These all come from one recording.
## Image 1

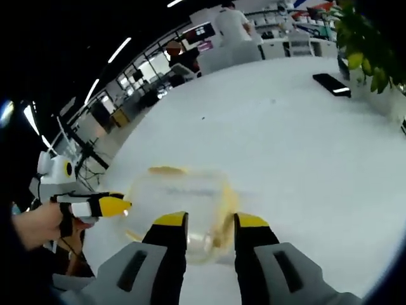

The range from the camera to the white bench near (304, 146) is 192 millimetres.
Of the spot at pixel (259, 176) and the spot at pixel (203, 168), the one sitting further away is the spot at pixel (203, 168).
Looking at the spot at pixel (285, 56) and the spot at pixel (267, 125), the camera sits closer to the spot at pixel (267, 125).
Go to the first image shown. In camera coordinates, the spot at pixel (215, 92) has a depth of 510 millimetres.
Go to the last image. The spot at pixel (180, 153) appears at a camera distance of 322 millimetres.
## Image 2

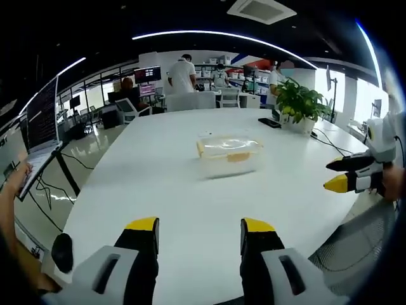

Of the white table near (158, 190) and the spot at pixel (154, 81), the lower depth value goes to the white table near (158, 190).
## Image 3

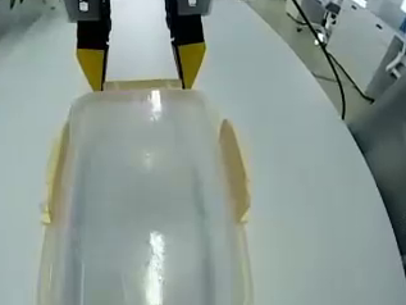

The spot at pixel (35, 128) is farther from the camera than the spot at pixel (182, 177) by 51 millimetres.
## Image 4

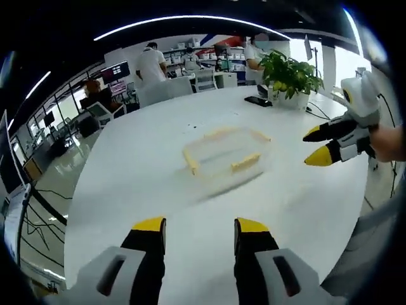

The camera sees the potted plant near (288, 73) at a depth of 462 millimetres.
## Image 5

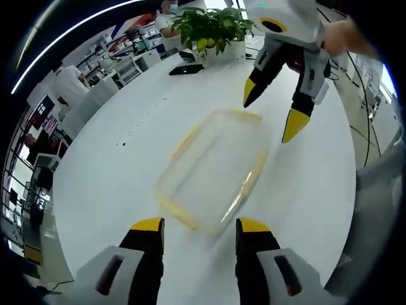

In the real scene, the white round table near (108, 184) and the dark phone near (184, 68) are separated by 570 millimetres, point to point.
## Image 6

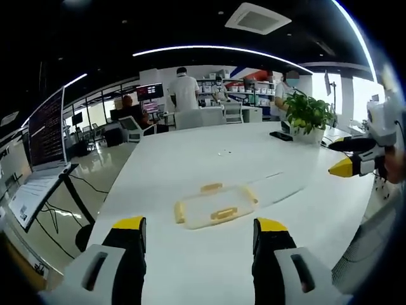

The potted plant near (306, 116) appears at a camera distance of 575 millimetres.
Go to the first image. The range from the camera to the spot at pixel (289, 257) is 42 millimetres.
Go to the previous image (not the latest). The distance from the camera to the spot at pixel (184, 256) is 165 millimetres.
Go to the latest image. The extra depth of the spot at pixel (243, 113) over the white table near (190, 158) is 2709 millimetres.
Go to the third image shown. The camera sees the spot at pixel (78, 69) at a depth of 335 millimetres.
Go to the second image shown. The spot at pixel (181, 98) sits 1101 millimetres from the camera.
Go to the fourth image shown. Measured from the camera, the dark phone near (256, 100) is 668 millimetres away.
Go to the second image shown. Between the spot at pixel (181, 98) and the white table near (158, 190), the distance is 992 millimetres.
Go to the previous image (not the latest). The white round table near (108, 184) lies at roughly 280 millimetres from the camera.
